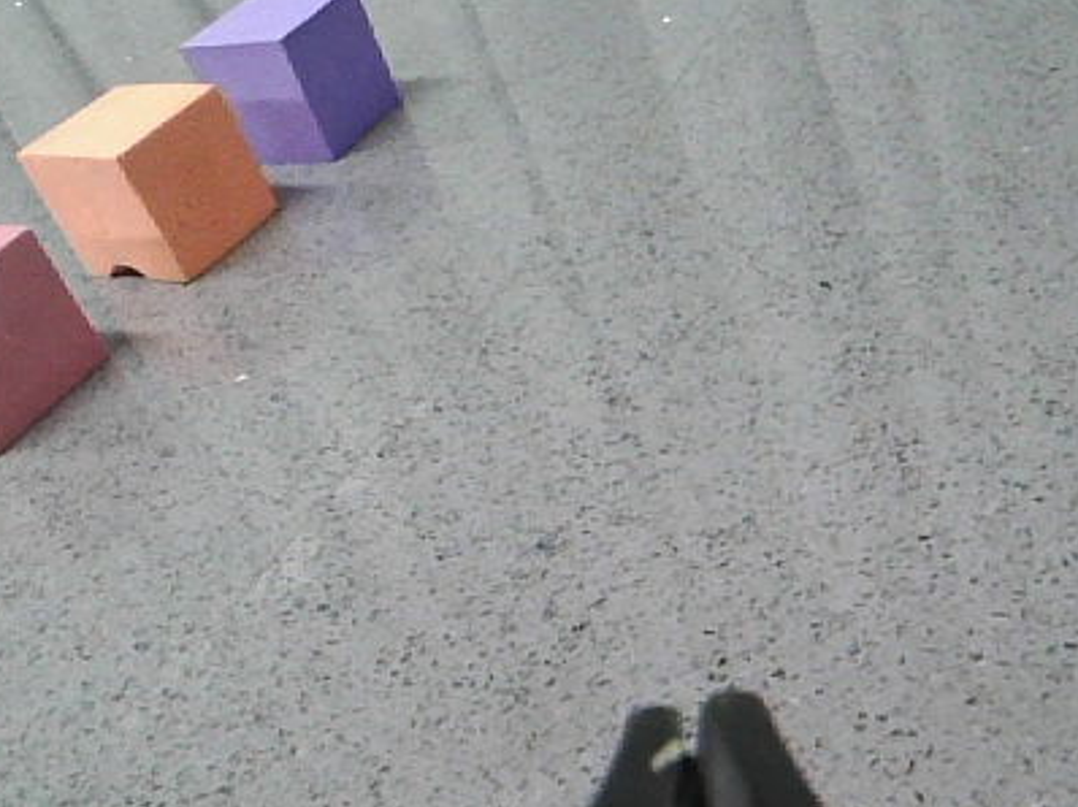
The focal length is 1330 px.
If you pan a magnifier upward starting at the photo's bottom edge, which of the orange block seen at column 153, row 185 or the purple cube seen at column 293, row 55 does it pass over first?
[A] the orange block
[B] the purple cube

A

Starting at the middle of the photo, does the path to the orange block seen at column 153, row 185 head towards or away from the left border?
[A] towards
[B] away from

A

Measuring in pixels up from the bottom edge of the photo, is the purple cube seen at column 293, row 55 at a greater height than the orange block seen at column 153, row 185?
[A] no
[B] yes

B

